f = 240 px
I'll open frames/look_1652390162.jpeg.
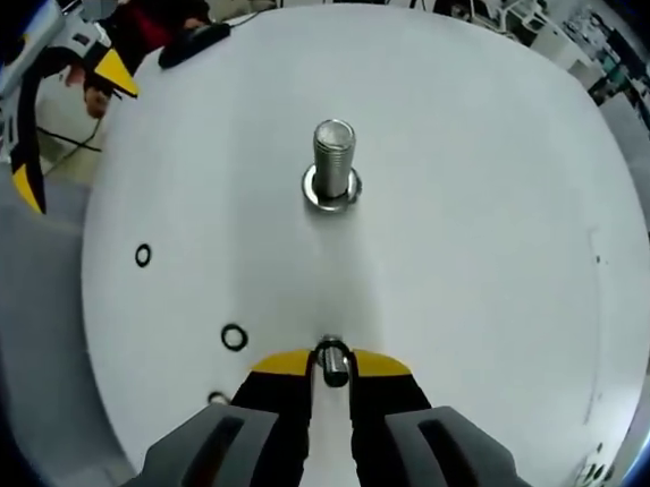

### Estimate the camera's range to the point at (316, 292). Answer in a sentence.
The point at (316, 292) is at a depth of 14.8 cm.

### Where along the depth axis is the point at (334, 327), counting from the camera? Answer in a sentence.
From the lens, the point at (334, 327) is about 14.2 cm away.

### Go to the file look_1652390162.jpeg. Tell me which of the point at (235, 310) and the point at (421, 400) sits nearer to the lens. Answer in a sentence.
Between the point at (235, 310) and the point at (421, 400), the one more in the foreground is the point at (421, 400).

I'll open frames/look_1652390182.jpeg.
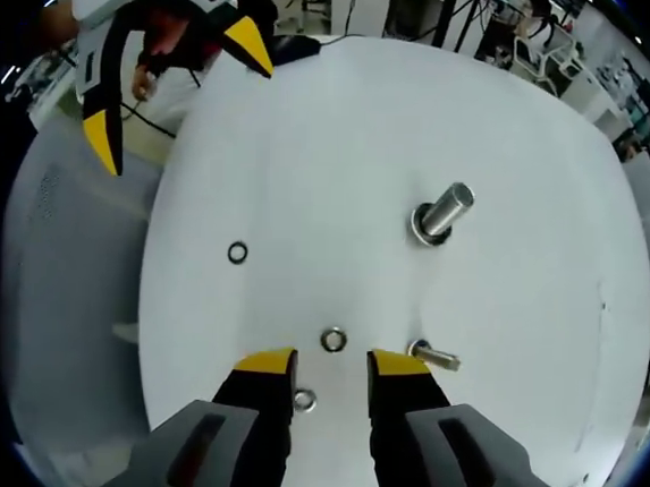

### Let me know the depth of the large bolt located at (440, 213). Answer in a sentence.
Along the camera's viewing axis, the large bolt located at (440, 213) is 14.7 cm out.

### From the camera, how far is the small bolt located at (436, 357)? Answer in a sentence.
The distance between the lens and the small bolt located at (436, 357) is 12.2 cm.

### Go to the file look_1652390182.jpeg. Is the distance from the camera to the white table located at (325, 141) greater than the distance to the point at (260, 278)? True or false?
True.

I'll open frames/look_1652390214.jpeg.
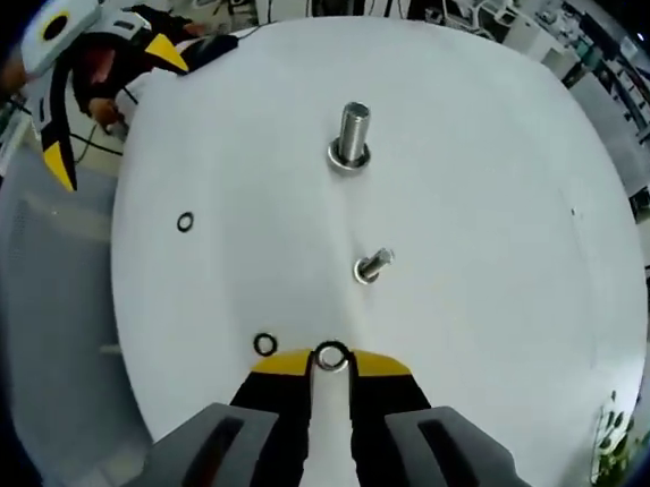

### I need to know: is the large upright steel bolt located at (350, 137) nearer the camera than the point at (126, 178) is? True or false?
True.

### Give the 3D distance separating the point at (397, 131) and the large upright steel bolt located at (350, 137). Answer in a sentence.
The actual distance between the point at (397, 131) and the large upright steel bolt located at (350, 137) is close to 9.1 cm.

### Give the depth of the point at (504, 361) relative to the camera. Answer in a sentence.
Along the camera's viewing axis, the point at (504, 361) is 16.0 cm out.

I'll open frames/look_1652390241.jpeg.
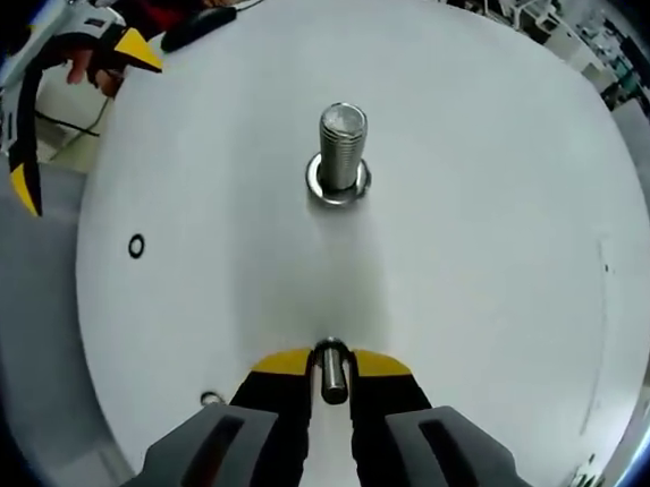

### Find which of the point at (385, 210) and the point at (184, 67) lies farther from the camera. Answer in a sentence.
Given the point at (385, 210) and the point at (184, 67), the farther one from the lens is the point at (184, 67).

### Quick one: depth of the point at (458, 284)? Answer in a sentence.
The distance between the lens and the point at (458, 284) is 13.6 cm.

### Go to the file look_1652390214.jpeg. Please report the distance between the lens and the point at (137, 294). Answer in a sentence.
The z-distance from the camera to the point at (137, 294) is 17.3 cm.

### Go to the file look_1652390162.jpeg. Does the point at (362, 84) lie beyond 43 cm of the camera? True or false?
False.

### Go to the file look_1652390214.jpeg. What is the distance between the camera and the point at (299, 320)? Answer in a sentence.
The range from the camera to the point at (299, 320) is 17.2 cm.

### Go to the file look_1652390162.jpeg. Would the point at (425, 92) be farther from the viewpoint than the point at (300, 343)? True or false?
True.

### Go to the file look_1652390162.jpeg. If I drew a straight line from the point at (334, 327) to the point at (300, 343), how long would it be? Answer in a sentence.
Measured in 3D, the distance from the point at (334, 327) to the point at (300, 343) is 2.3 cm.

